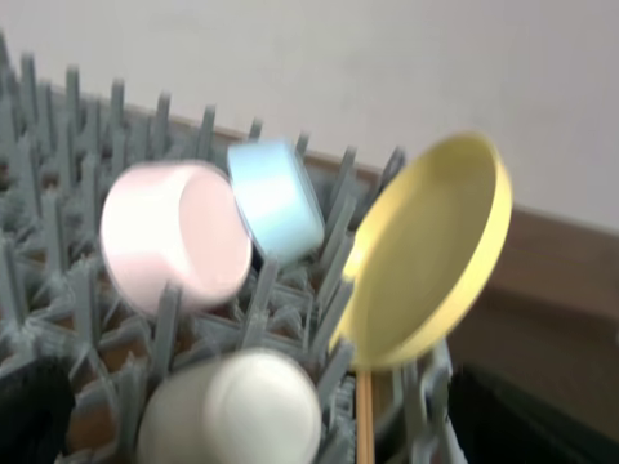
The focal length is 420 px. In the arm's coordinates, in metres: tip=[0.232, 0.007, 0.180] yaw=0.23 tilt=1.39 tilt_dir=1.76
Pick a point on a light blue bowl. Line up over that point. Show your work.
Light blue bowl: at (275, 193)
Spot straight below the gripper: below the image
Offset right in the image ≈ 0.029 m
Offset up in the image ≈ 0.211 m
Image right, in the arm's axes = (cos(yaw), sin(yaw)) = (cos(0.23), sin(0.23)) = (0.974, 0.228)
Image up, in the arm's axes = (-sin(yaw), cos(yaw)) = (-0.228, 0.974)
Move = offset right × image right + offset up × image up = 0.029 × (0.974, 0.228) + 0.211 × (-0.228, 0.974) = (-0.020, 0.212) m
Goal = tip + move = (0.232, 0.007) + (-0.020, 0.212) = (0.212, 0.219) m
Length of the move = √((-0.020)² + 0.212²) = 0.213 m
Already lined up (within 0.02 m)? 0.213 ≥ 0.02, so no
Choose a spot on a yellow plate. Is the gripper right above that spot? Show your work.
Yellow plate: at (430, 237)
Spot straight below the gripper: below the image
Offset right in the image ≈ 0.145 m
Offset up in the image ≈ 0.189 m
Image right, in the arm's axes = (cos(yaw), sin(yaw)) = (cos(0.23), sin(0.23)) = (0.974, 0.228)
Image up, in the arm's axes = (-sin(yaw), cos(yaw)) = (-0.228, 0.974)
Move = offset right × image right + offset up × image up = 0.145 × (0.974, 0.228) + 0.189 × (-0.228, 0.974) = (0.098, 0.217) m
Goal = tip + move = (0.232, 0.007) + (0.098, 0.217) = (0.330, 0.224) m
Length of the move = √(0.098² + 0.217²) = 0.238 m
Lined up (within 0.02 m)? 0.238 ≥ 0.02, so no
